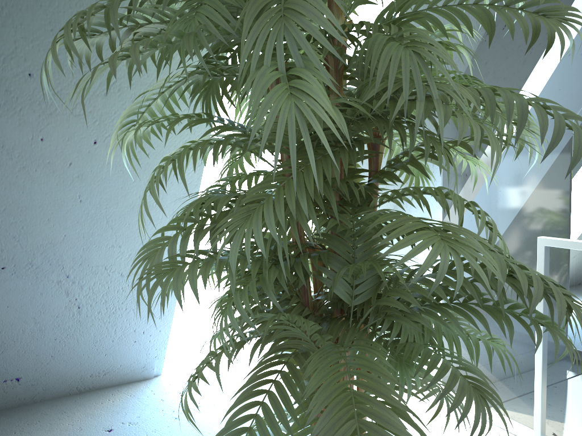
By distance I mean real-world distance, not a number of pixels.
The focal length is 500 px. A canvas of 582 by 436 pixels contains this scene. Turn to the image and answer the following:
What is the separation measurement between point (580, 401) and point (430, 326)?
1369 millimetres

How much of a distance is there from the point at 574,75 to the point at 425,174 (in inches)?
48.5

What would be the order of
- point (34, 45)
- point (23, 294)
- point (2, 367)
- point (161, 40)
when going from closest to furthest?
point (161, 40) < point (34, 45) < point (23, 294) < point (2, 367)

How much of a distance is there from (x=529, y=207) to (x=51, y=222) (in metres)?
1.82

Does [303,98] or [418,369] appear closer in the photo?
[303,98]

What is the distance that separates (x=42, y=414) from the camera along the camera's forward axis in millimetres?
2384

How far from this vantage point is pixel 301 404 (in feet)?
2.95

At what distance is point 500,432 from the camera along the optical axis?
2.12 m

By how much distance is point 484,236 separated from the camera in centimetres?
217

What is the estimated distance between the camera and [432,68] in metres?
1.04

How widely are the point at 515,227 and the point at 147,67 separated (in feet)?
4.98

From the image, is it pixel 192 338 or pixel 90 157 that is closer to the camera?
pixel 90 157

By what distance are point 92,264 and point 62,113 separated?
711mm

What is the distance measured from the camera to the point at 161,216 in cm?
204

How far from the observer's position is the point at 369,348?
824mm

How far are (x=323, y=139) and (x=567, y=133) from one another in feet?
5.09

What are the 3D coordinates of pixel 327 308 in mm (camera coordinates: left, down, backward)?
(-75, 185, -1028)

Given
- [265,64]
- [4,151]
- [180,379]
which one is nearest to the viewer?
[265,64]

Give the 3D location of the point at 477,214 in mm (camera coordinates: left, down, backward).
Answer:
(-336, -7, -908)

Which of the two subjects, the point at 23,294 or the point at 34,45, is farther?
the point at 23,294

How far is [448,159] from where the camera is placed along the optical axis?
86 cm

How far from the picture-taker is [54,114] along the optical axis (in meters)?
1.59

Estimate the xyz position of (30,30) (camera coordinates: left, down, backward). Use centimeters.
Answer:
(72, -52, -140)
